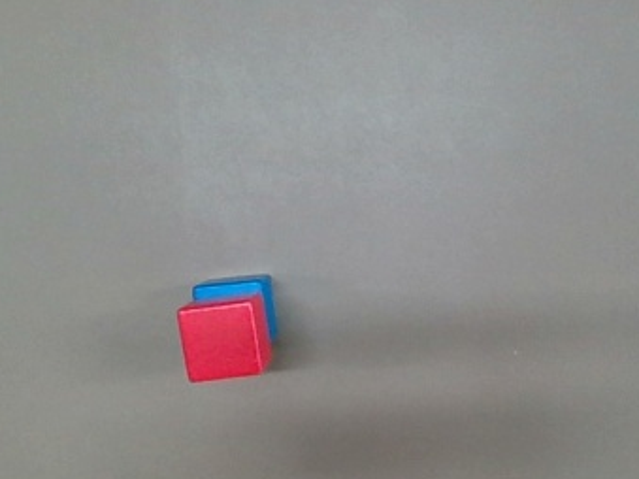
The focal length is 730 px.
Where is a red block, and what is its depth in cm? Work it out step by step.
Pixel: (225, 330)
Edges: (182, 344), (268, 333)
Size in the image = √((268 − 182)² + (344 − 333)²) = 87 px
Real size ≈ 5.5 cm
Depth = focal length × real size / size in the image = 730 × 5.5 / 87 = 46.1 cm
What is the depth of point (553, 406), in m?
0.560
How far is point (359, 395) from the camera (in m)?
0.565
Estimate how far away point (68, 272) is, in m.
0.561
